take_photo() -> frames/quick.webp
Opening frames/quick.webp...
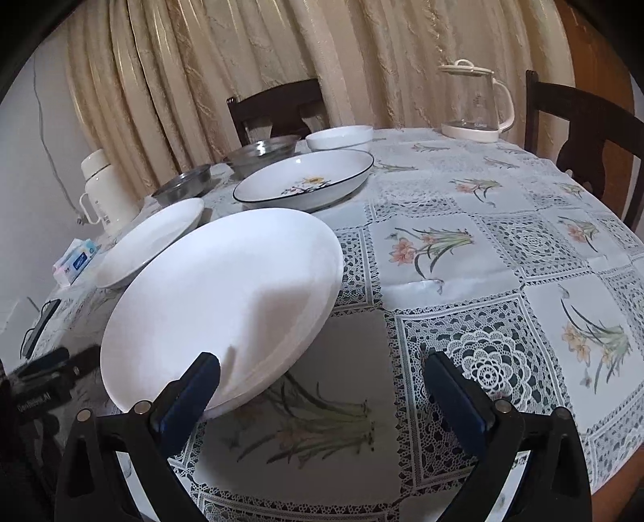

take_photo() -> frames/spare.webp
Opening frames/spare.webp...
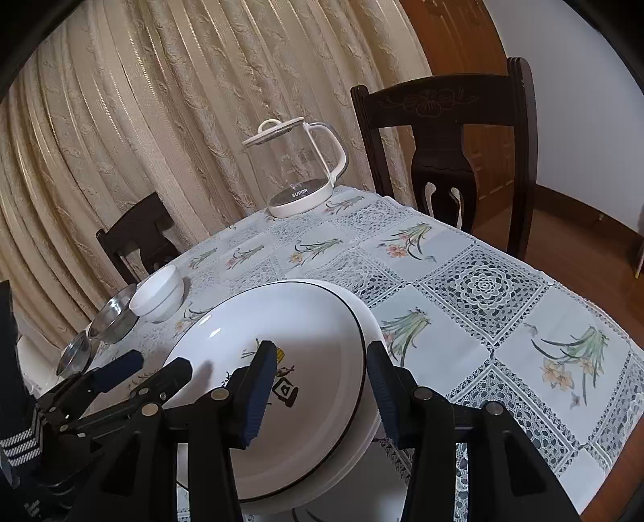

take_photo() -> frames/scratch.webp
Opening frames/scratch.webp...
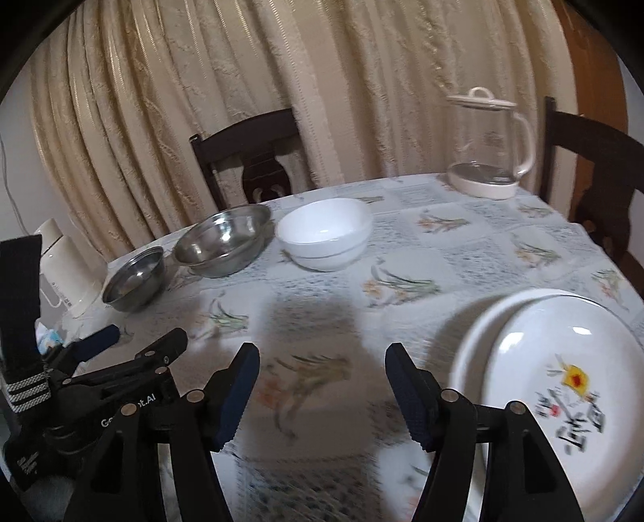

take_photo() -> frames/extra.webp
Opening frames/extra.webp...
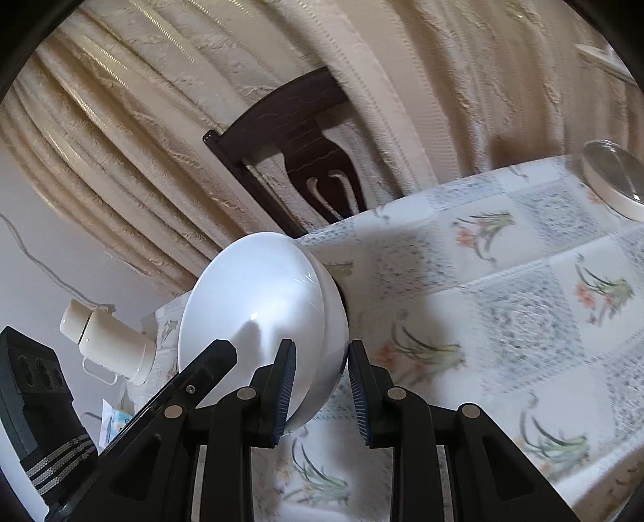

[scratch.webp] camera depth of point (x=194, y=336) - 25.3 cm
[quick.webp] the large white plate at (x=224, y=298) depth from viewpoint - 18.2 cm
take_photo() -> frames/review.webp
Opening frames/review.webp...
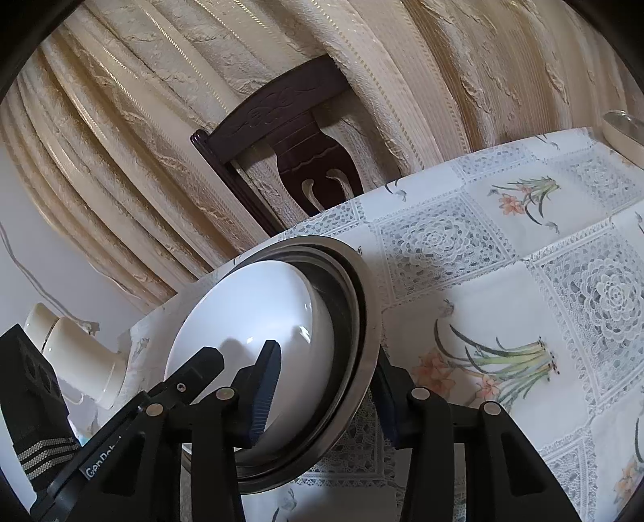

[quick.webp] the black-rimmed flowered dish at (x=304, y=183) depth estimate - 31.8 cm
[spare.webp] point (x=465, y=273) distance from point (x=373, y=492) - 20.0 cm
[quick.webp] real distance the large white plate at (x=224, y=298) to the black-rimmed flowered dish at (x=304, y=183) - 20.6 cm
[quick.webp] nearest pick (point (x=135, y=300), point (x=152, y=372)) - Point (x=152, y=372)
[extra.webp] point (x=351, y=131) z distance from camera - 49.9 cm
